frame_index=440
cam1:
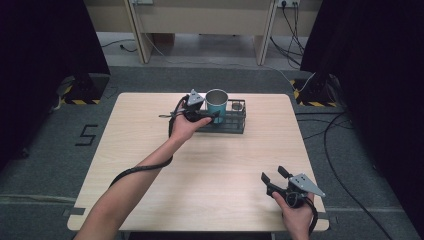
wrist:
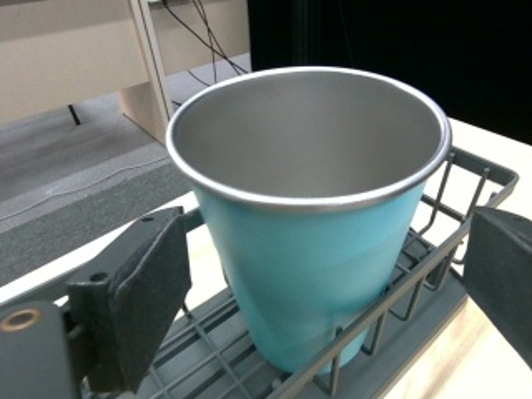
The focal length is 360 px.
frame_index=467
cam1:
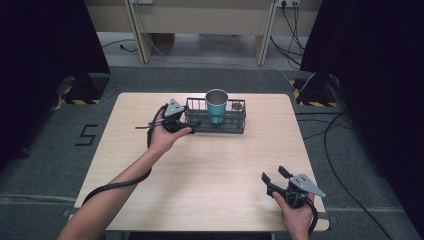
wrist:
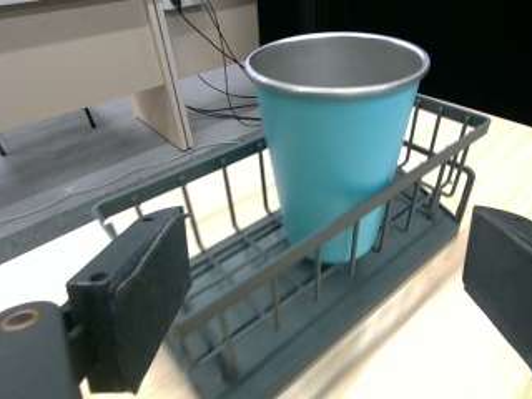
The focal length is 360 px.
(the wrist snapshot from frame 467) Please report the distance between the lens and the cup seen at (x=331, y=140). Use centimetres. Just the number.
15.7
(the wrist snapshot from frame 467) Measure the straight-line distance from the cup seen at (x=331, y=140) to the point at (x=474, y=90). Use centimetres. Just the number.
89.5
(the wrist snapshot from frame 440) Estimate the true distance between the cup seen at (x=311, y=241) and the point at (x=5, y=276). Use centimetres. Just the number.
136.6
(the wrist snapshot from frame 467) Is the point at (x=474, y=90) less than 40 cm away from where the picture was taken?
No
